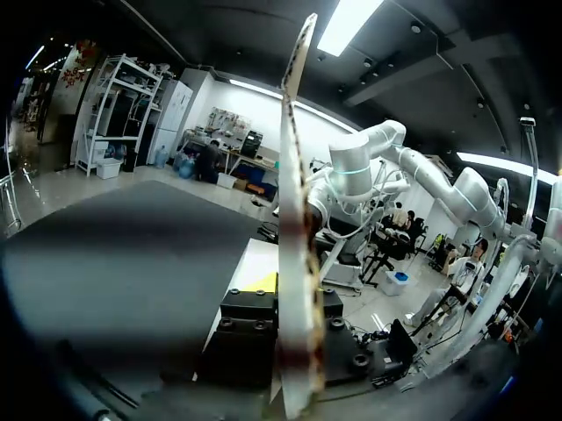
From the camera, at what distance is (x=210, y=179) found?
3.80 m

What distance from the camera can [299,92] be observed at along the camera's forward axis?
3.96 metres

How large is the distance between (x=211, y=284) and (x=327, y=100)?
4.84 metres

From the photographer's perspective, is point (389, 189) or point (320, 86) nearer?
point (389, 189)

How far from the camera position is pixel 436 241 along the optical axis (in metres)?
4.79

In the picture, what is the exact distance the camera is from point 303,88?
12.875 feet

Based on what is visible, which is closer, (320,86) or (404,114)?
(404,114)

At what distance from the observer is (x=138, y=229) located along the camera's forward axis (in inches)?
12.92

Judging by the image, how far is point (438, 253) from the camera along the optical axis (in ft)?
15.20

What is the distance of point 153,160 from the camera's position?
3.12 metres

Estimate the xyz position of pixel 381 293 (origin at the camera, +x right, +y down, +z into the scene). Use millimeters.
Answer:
(1304, 1156, 1995)

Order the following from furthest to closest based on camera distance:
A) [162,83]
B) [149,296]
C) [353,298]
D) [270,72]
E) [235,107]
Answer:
[235,107] > [270,72] > [162,83] > [353,298] > [149,296]

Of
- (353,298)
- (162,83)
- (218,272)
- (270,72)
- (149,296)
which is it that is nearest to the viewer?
(149,296)

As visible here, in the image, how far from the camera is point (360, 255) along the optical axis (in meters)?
2.20

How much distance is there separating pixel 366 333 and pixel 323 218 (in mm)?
1368

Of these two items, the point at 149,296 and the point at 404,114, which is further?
the point at 404,114

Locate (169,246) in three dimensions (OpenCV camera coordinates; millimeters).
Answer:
(-242, 88, 336)

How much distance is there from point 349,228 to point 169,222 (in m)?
1.30

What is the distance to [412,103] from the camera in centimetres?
271.8

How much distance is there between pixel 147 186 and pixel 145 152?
3.45m

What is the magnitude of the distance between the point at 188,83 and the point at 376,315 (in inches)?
228.30

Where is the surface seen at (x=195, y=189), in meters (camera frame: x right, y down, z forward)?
(-1.565, -0.303, 3.070)

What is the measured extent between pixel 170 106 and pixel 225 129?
172.9 cm
